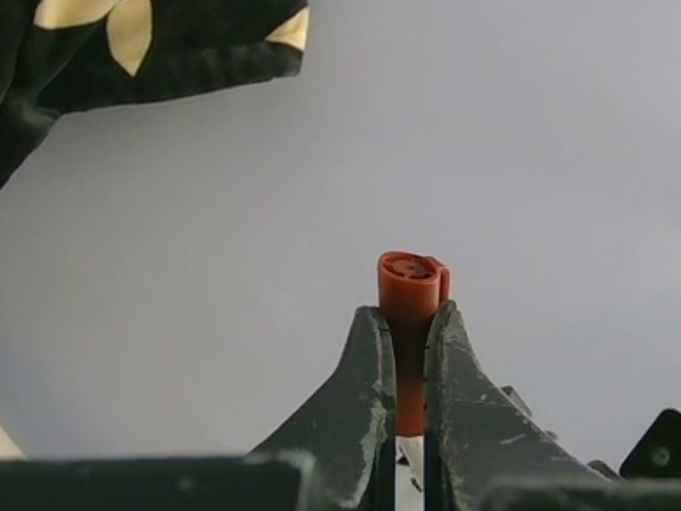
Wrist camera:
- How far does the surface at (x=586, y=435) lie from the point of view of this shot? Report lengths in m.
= 0.869
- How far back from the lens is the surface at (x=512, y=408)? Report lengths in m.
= 0.096
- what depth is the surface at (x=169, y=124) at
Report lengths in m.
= 0.827
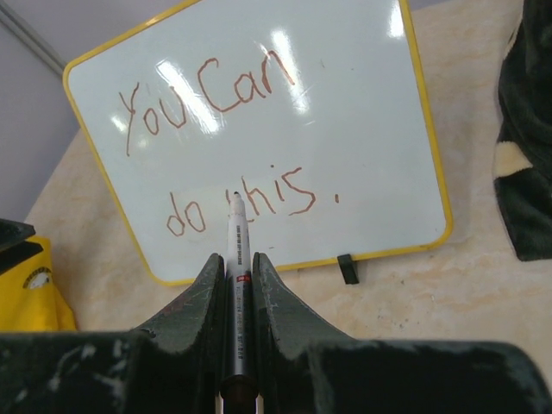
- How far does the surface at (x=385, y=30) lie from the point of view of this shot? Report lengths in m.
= 0.296
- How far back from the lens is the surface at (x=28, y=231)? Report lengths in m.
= 0.387
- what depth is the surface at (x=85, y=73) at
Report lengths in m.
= 0.383
